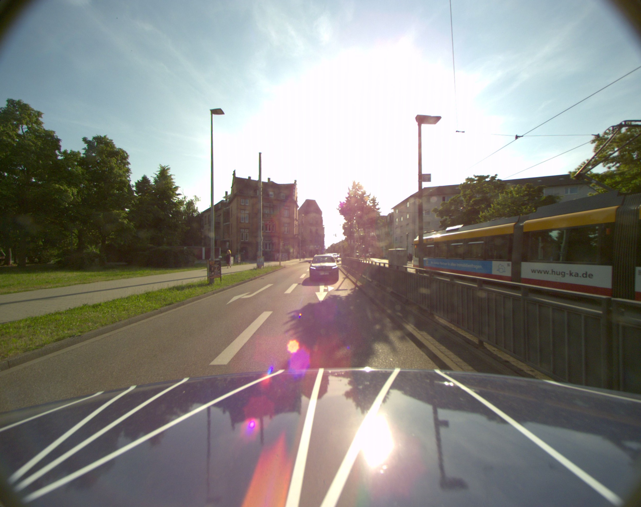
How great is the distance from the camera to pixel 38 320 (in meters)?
5.38

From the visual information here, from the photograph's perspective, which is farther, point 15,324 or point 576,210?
point 576,210

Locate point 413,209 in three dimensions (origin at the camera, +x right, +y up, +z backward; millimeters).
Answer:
(22303, 11275, -54955)

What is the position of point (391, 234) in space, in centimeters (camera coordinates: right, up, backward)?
(2246, 690, -7240)

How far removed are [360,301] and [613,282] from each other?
7185 mm

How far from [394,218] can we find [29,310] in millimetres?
71370

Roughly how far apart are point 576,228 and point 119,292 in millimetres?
16926

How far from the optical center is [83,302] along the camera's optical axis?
724 cm

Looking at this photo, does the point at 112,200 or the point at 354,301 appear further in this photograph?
the point at 112,200

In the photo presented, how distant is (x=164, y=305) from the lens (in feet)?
23.8

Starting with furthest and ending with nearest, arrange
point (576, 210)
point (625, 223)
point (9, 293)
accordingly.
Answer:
point (9, 293)
point (576, 210)
point (625, 223)

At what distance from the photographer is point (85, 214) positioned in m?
19.7

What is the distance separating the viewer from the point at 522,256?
9450 millimetres

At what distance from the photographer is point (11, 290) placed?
898cm

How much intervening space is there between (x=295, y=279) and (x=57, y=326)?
1093 centimetres

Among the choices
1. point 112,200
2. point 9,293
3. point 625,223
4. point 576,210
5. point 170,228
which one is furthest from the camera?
point 170,228

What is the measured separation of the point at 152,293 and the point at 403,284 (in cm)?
840

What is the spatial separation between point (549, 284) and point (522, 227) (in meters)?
2.59

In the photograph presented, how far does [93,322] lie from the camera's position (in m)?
5.34

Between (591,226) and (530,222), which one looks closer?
(591,226)

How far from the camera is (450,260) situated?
14.8 metres

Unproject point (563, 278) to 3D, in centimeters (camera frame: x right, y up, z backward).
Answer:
(832, -76, -773)

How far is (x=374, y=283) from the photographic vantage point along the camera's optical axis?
9.65m
